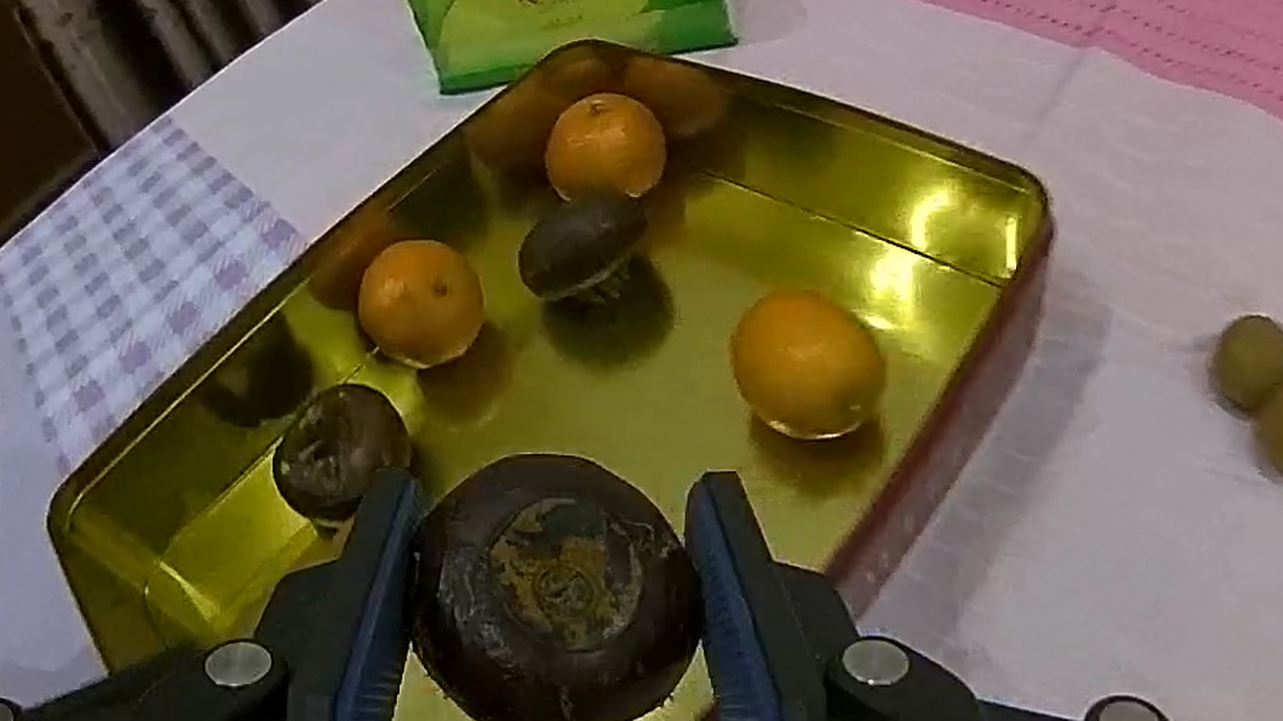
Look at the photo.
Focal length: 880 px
**Question:** The orange at x=809, y=369 width?
**Answer:** 4.0 centimeters

**Question:** Next: the dark round fruit at x=555, y=581 or the orange at x=809, y=369, which is closer to the camera?
**Answer:** the dark round fruit

**Question:** how far apart the orange at x=809, y=369 and the dark round fruit at x=555, y=581
**Answer:** 11.9 centimeters

